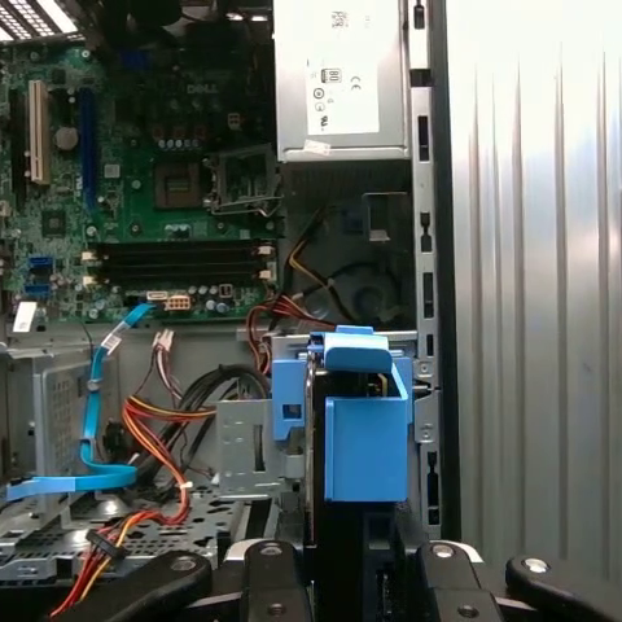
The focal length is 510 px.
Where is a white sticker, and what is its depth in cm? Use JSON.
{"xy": [340, 77], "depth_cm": 30.7}
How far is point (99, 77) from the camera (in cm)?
44.4
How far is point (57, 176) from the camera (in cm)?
44.4
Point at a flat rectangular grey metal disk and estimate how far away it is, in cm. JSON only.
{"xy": [314, 447], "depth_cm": 12.6}
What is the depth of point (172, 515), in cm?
38.7
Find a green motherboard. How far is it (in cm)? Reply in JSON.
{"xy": [158, 170], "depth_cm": 44.4}
